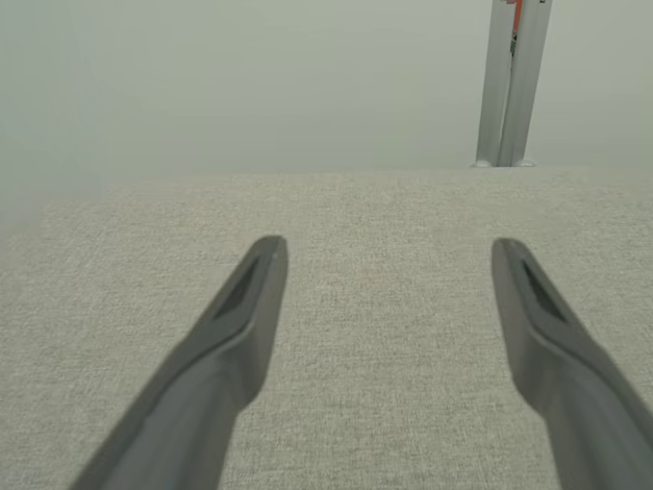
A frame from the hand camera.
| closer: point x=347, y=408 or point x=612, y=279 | Point x=347, y=408. |
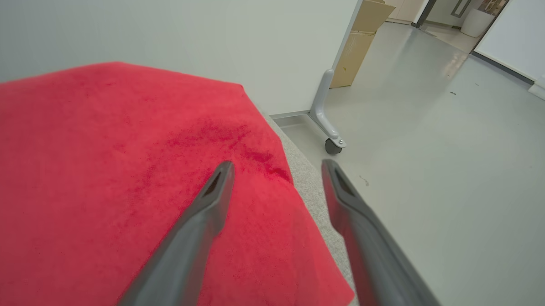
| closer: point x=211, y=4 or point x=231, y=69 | Point x=211, y=4. |
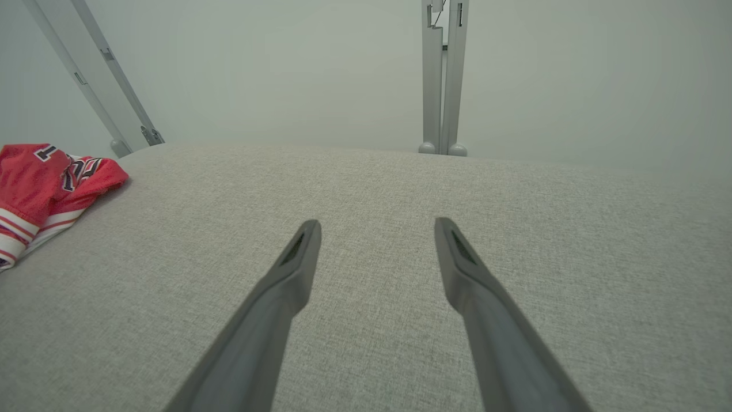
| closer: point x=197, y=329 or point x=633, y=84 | Point x=197, y=329. |
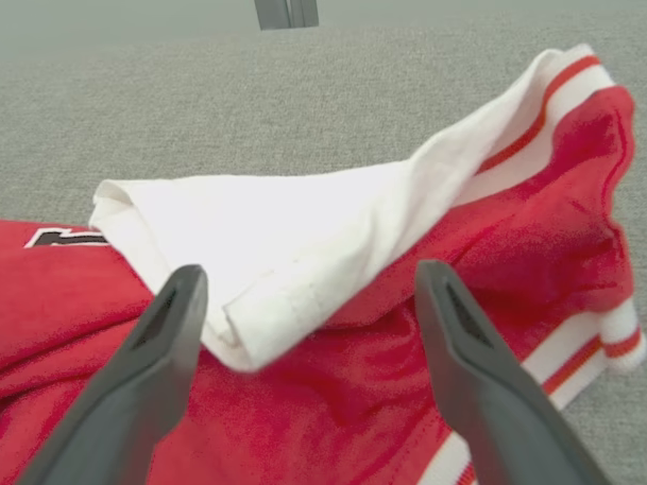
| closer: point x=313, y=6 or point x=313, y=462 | Point x=313, y=462. |
